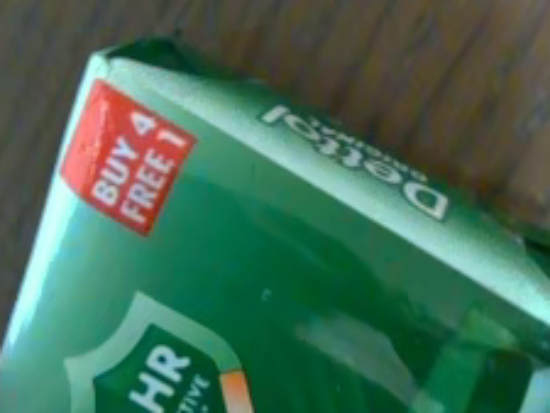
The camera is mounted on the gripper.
estimated 3D distance, the surface at x=507, y=343 to the surface at x=103, y=138:
4.1 cm
the surface at x=507, y=343 distance from viewpoint:
7.3 cm
measured distance the surface at x=231, y=103 to the surface at x=45, y=309:
2.8 cm
distance camera to the surface at x=231, y=103:
7.7 cm
the surface at x=45, y=309 z distance from camera:
8.1 cm
the surface at x=272, y=206 depth:
7.3 cm
depth to the surface at x=103, y=138:
7.5 cm
